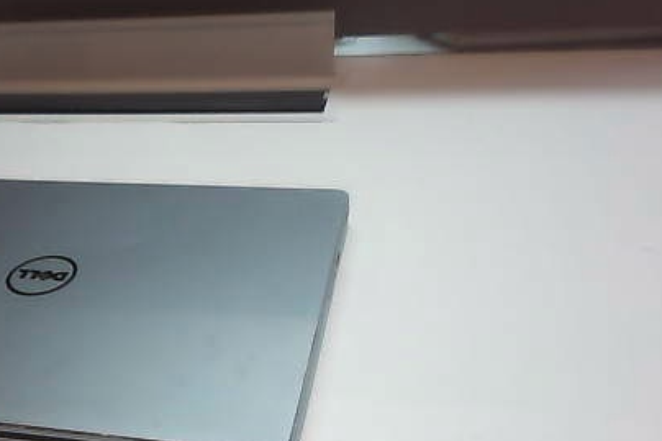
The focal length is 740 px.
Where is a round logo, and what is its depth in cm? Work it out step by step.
Position in the image: (38, 276)
Edges: (5, 280), (76, 271)
Apparent span = sqrt((76 - 5)^2 + (280 - 271)^2) = 72 px
True span ≈ 4.1 cm
Depth = focal length * true span / apparent span = 740 * 4.1 / 72 = 42.1 cm
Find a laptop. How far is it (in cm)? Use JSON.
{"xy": [136, 325], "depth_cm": 37.8}
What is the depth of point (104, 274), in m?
0.419
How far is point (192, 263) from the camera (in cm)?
41.9
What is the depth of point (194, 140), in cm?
60.7
